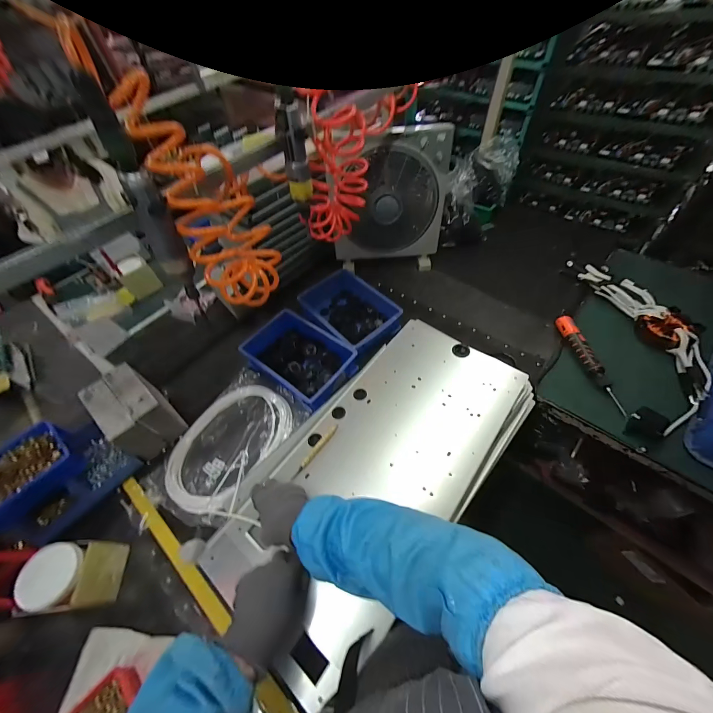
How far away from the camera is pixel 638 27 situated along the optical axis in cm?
94.3

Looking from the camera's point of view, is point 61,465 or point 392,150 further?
point 392,150

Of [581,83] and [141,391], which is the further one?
[581,83]

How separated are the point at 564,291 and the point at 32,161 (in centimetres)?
209.9

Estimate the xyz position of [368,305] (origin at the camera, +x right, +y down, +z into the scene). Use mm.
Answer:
(40, -174, 1034)

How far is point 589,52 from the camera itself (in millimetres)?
1051

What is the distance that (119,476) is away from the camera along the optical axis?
76.0 cm

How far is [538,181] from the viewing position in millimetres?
1368

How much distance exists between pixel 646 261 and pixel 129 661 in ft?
5.920

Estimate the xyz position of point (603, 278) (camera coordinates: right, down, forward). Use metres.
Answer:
(0.797, -0.252, 0.975)

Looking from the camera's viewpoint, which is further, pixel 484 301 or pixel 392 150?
pixel 484 301

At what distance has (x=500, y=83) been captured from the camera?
43.68 inches

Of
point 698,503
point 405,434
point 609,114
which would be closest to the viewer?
point 405,434

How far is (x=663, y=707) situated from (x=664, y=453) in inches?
33.30

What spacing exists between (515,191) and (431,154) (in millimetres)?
771

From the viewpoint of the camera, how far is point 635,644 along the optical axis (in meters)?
0.172

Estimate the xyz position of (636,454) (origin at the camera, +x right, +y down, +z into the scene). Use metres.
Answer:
(0.657, 0.231, 0.710)

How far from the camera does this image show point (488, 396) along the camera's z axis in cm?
63.6

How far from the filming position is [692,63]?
0.874 meters

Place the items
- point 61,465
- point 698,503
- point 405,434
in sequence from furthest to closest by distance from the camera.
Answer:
point 698,503, point 61,465, point 405,434

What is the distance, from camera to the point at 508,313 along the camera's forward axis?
1.001 meters

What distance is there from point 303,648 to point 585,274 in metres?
1.240

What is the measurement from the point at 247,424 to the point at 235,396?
0.325ft
